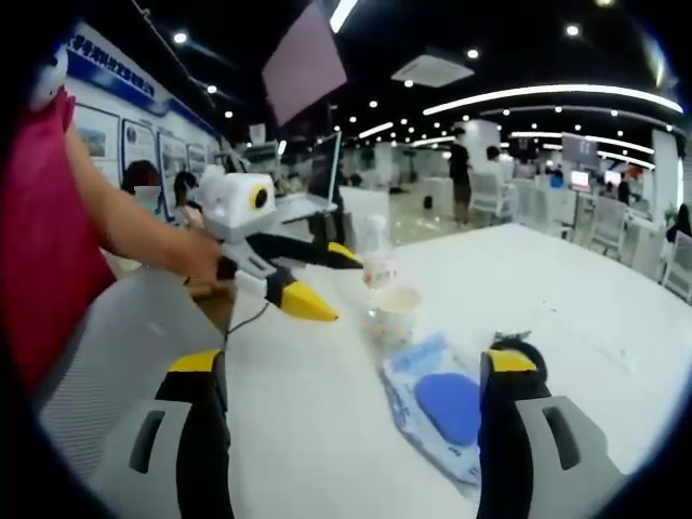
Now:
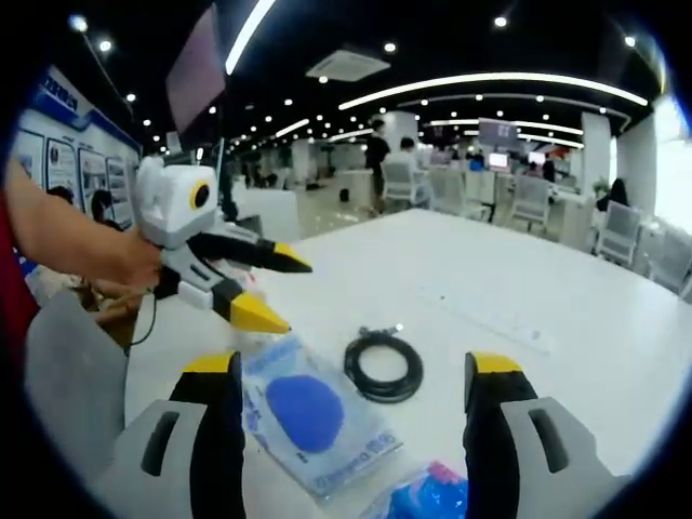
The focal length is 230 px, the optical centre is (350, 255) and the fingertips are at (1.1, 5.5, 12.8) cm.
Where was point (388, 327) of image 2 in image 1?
[520, 332]
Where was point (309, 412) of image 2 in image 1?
[460, 408]
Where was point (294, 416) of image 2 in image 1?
[445, 413]
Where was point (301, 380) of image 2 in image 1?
[451, 377]
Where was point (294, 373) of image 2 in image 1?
[444, 371]
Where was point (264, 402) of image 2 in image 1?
[412, 400]
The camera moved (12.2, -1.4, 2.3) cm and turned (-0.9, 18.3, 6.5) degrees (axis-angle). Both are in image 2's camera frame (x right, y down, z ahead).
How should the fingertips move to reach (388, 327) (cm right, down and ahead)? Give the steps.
Match in image 1: (520, 332)
Lens distortion: too large to triangulate
Depth by eye ≈ 35.3 cm
Right of the camera ≈ 6.1 cm
Down from the camera ≈ 11.6 cm
Offset = (right, down, depth) - fingertips = (6.1, 11.6, 35.3) - (1.1, 5.5, 12.8) = (5.0, 6.1, 22.5) cm
Between the fingers? no
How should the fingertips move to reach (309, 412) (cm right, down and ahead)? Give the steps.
Match in image 1: (460, 408)
Lens distortion: too large to triangulate
Depth by eye ≈ 20.7 cm
Right of the camera ≈ -4.5 cm
Down from the camera ≈ 17.4 cm
Offset = (right, down, depth) - fingertips = (-4.5, 17.4, 20.7) - (1.1, 5.5, 12.8) = (-5.6, 11.9, 7.9) cm
Between the fingers? no
